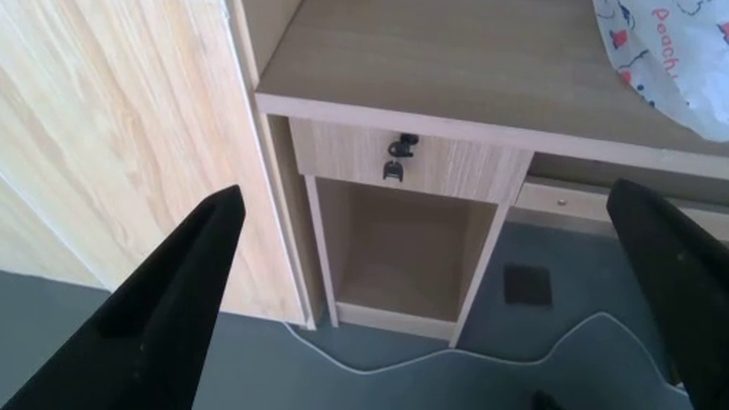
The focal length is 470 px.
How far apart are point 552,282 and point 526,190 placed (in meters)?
0.684

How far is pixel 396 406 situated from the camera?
1.016 metres

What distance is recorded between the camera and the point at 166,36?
1.642 ft

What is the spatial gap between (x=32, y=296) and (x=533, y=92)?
4.172ft

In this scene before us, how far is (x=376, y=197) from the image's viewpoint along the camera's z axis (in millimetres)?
1182

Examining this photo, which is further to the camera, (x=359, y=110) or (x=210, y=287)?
(x=359, y=110)

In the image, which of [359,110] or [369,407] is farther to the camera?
[369,407]

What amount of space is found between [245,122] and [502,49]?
33.7 cm

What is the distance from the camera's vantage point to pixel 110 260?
94.2 cm

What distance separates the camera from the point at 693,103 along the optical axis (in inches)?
19.07

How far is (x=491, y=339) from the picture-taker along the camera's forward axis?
110.4cm

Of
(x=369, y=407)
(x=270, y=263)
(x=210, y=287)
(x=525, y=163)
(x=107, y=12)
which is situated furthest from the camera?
(x=369, y=407)

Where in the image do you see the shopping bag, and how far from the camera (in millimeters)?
(696, 39), 465 millimeters

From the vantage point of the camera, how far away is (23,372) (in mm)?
1081

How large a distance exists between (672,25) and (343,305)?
0.764m

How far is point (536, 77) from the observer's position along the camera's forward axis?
56.8 cm

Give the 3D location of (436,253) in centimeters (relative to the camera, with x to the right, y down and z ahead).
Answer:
(16.8, 11.5, 108.7)

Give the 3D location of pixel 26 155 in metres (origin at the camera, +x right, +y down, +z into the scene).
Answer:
(-0.498, -0.073, 0.709)
